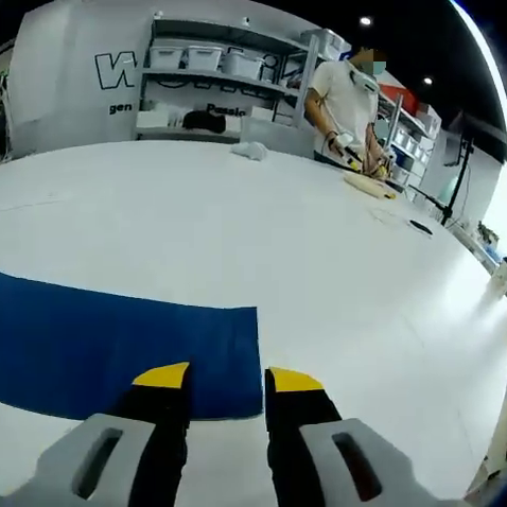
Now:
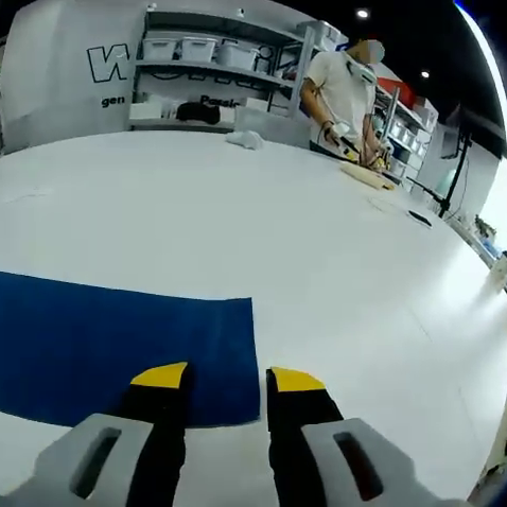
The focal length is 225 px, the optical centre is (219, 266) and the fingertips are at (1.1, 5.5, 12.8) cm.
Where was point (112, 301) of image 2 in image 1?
[122, 307]
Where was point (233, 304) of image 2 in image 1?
[238, 312]
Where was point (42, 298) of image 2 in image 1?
[54, 303]
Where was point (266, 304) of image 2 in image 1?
[269, 312]
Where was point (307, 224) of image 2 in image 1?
[309, 236]
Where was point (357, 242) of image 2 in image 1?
[357, 253]
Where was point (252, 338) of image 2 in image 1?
[255, 342]
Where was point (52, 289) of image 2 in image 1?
[64, 294]
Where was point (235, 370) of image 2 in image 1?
[239, 370]
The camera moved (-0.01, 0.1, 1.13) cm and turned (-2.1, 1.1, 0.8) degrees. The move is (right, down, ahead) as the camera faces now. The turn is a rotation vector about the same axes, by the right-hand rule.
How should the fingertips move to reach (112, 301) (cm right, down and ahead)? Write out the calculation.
In image 1: (122, 307)
Lens distortion: too large to triangulate
Depth ≈ 15.2 cm
Right of the camera ≈ -7.9 cm
Down from the camera ≈ 2.6 cm
Offset = (right, down, depth) − fingertips = (-7.9, 2.6, 15.2) − (1.1, 5.5, 12.8) = (-9.0, -2.9, 2.4) cm
Between the fingers? no
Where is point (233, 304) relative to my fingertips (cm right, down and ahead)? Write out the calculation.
In image 1: (238, 312)
Lens distortion: small
With the camera's turn undone = (238, 312) rotated by (2.1, -1.1, -0.8) degrees = (234, 303)
Disparity in x = 234 − 233 = 1 px, too small to triangulate
Depth ≈ 16.7 cm
Right of the camera = (x − centre x) × depth ÷ focal length = (233 − 219) × 16.7 ÷ 225 = 1.0 cm
Down from the camera = (y − centre y) × depth ÷ focal length = (304 − 266) × 16.7 ÷ 225 = 2.8 cm
Offset = (right, down, depth) − fingertips = (1.0, 2.8, 16.7) − (1.1, 5.5, 12.8) = (-0.1, -2.7, 3.9) cm
Between the fingers? no
